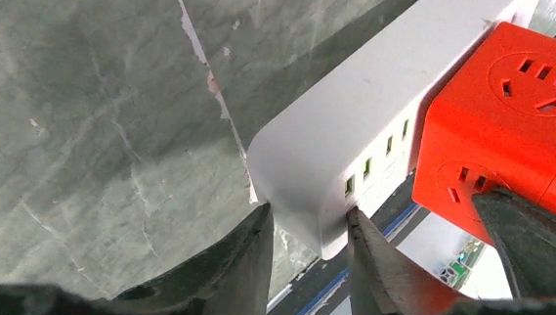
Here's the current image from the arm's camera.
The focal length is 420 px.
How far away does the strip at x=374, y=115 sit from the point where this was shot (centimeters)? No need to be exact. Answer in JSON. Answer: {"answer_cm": 13}
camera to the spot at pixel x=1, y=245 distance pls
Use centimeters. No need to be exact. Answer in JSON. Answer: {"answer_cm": 13}
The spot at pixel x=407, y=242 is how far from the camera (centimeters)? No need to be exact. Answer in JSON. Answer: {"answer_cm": 43}
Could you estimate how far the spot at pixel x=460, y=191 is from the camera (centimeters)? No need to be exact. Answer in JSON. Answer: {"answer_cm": 15}
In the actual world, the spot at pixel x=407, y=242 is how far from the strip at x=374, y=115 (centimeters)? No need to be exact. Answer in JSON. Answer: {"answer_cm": 33}
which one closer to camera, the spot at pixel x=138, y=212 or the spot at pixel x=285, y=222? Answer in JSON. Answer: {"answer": "spot at pixel x=285, y=222"}
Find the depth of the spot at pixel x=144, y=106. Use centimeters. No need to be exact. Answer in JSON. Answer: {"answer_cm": 13}
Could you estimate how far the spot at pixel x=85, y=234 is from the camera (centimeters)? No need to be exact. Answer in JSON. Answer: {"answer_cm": 15}
